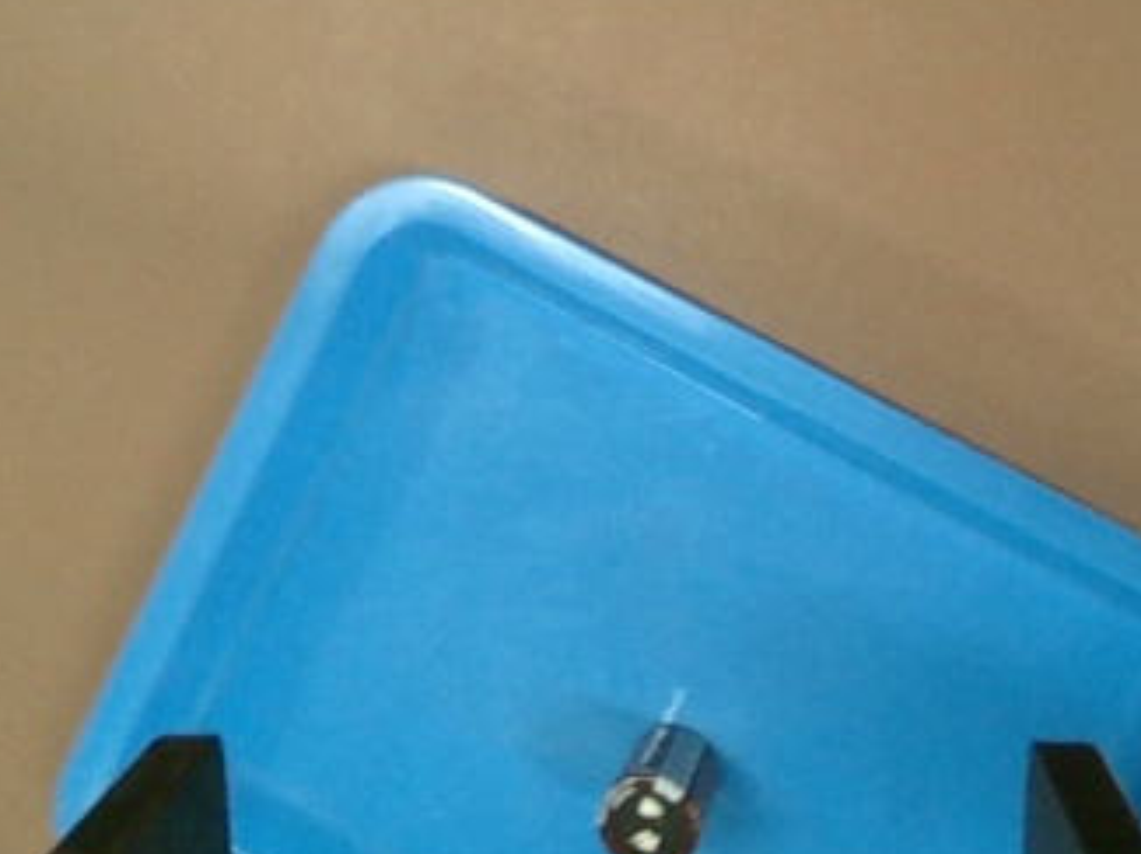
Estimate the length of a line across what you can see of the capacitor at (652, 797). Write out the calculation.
Physical size ≈ 2.7 cm
Endpoints: (614, 787), (705, 811)
Apparent size = √((705 − 614)² + (811 − 787)²) = 94 px
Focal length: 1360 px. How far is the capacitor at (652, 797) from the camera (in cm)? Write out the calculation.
Distance from the camera = focal length × physical size ÷ apparent size = 1360 × 2.7 ÷ 94 = 39.1 cm
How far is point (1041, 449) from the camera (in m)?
0.420
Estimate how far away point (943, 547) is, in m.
0.423
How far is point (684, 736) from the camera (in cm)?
42.9
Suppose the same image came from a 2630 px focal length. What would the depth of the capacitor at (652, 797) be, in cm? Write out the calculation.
Distance from the camera = focal length × physical size ÷ apparent size = 2630 × 2.7 ÷ 94 = 75.5 cm
